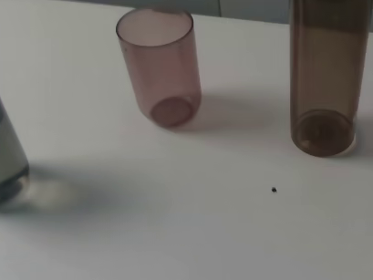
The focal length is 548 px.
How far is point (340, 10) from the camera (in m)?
0.37
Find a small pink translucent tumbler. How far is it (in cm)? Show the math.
Position in the image: (159, 66)
Edge pixels: (153, 9), (165, 128)
Size in the image = √((165 − 153)² + (128 − 9)²) = 120 px
Physical size ≈ 10.5 cm
Depth = focal length × physical size ÷ size in the image = 548 × 10.5 ÷ 120 = 48.0 cm
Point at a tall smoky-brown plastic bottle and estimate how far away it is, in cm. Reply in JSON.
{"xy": [326, 66], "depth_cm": 41.3}
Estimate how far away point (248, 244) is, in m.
0.43
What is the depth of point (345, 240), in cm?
42.6
